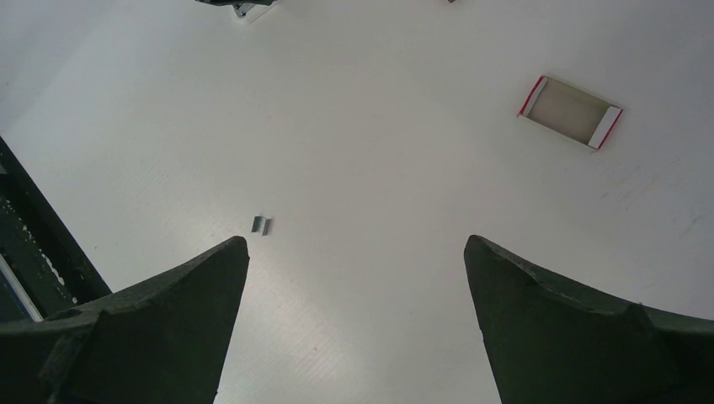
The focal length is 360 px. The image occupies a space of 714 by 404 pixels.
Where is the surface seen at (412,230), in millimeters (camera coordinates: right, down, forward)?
(47, 25, 321)

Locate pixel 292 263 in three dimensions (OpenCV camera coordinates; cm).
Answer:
(-6.4, 5.8, 34.5)

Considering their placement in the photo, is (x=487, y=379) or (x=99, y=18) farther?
(x=99, y=18)

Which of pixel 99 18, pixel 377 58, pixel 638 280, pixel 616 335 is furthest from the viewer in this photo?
pixel 99 18

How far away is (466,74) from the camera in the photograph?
12.59 inches

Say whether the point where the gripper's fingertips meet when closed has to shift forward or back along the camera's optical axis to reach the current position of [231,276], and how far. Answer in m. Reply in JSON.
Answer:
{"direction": "back", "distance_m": 0.021}

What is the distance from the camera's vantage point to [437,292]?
0.313 meters

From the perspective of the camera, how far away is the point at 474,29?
32.1 cm

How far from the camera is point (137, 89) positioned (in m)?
0.400

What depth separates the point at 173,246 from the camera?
0.376 meters

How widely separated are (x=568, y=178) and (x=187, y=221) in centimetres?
36.1

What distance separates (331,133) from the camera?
1.130 feet

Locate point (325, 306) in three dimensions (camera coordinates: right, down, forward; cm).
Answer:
(-3.2, 9.7, 33.4)

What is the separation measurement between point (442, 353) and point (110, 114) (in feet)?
1.416

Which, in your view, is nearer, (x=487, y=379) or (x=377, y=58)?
(x=487, y=379)

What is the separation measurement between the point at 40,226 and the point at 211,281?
1.473 feet

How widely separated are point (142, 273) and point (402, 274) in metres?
0.275

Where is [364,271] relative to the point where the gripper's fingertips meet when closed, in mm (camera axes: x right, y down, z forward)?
(6, 46, 179)

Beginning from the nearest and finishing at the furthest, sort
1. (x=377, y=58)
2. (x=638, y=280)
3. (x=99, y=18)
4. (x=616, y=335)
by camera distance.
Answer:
1. (x=616, y=335)
2. (x=638, y=280)
3. (x=377, y=58)
4. (x=99, y=18)

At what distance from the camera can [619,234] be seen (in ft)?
0.934

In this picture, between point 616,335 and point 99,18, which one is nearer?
point 616,335

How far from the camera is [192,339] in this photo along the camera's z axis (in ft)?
0.323

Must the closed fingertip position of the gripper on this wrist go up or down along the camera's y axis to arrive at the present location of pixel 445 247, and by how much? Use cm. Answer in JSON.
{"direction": "down", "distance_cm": 2.2}

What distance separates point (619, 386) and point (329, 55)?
34.5 centimetres

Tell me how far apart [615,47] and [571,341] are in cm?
31.5

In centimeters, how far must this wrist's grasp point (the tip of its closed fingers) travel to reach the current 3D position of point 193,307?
6.8

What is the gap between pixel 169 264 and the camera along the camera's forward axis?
1.230 ft
